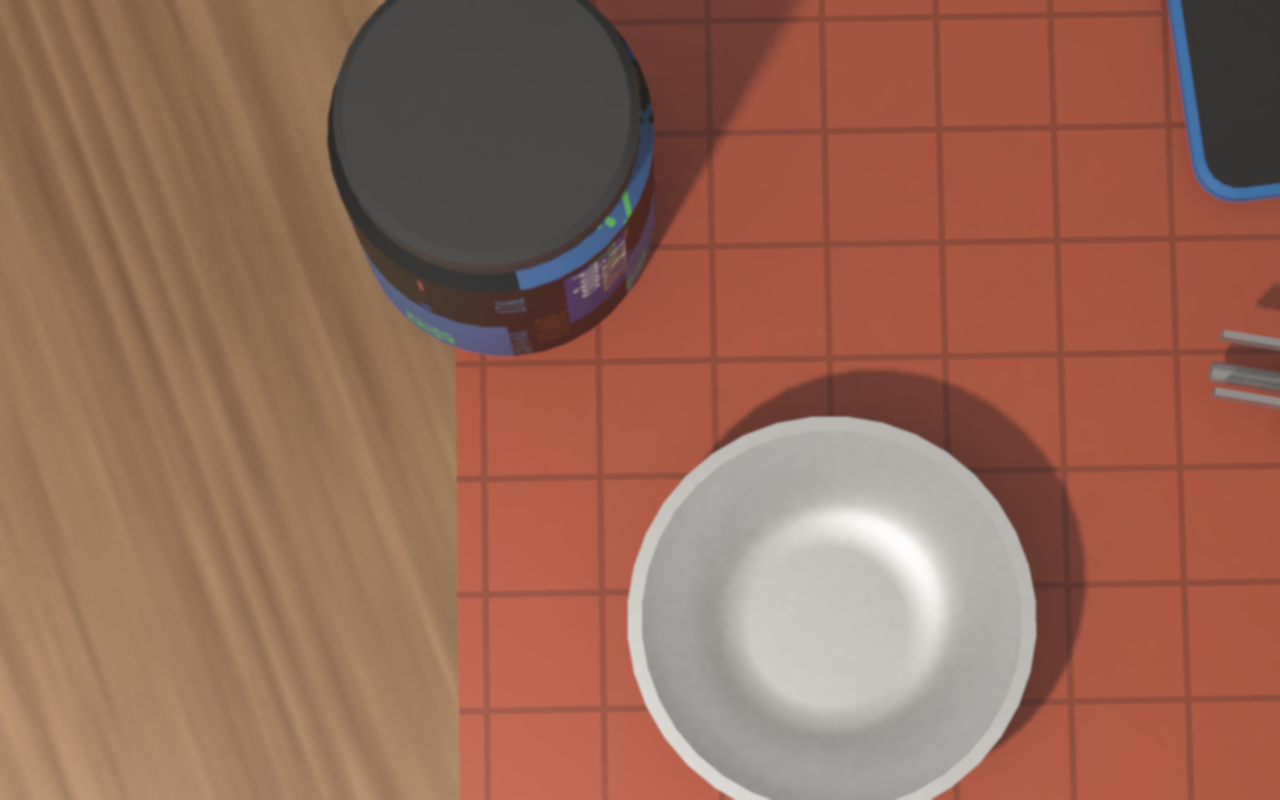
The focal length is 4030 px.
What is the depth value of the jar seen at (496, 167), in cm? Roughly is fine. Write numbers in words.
seventy-eight centimetres

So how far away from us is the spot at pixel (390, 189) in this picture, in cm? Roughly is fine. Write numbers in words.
seventy-eight centimetres

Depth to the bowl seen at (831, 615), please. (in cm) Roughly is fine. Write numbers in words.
eighty-eight centimetres

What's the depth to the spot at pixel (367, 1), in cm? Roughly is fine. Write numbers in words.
ninety-one centimetres

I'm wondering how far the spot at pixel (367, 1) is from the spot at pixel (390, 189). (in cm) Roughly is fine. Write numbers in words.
thirteen centimetres

